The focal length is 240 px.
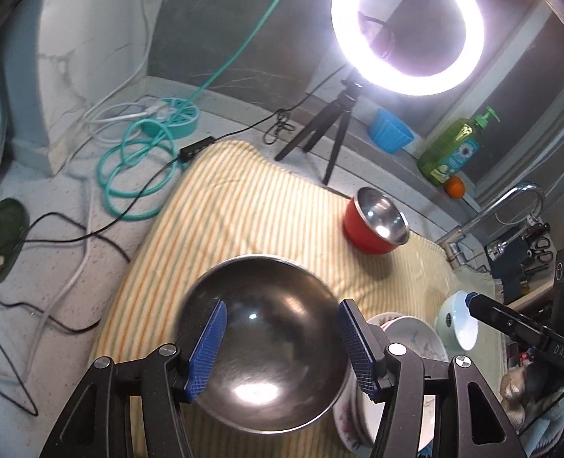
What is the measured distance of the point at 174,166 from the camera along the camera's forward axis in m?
0.321

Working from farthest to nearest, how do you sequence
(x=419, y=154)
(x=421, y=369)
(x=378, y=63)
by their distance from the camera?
1. (x=419, y=154)
2. (x=378, y=63)
3. (x=421, y=369)

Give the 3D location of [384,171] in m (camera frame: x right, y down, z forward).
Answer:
(0.244, -0.139, 0.517)

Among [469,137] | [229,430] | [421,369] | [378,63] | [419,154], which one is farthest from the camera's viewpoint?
[419,154]

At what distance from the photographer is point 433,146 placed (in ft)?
1.652

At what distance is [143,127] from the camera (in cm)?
33.9

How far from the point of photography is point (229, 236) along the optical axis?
10.66 inches

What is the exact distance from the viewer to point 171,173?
31.5 centimetres

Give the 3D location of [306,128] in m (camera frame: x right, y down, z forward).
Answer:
(0.042, -0.177, 0.387)

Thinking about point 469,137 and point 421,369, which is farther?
point 469,137

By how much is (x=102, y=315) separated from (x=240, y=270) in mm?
168

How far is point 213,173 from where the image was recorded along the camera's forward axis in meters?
0.313

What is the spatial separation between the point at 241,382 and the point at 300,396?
0.168 ft

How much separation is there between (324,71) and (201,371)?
0.594 meters

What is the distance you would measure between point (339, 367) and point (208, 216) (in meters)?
0.216

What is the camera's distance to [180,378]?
63 millimetres

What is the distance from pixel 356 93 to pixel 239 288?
0.336 m

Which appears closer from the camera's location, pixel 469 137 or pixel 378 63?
pixel 378 63

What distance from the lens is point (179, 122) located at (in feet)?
1.177

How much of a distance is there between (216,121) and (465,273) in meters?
0.696

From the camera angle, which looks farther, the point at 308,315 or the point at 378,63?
the point at 378,63

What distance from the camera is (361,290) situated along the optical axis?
302 millimetres

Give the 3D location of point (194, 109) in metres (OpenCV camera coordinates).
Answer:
(-0.169, -0.235, 0.396)
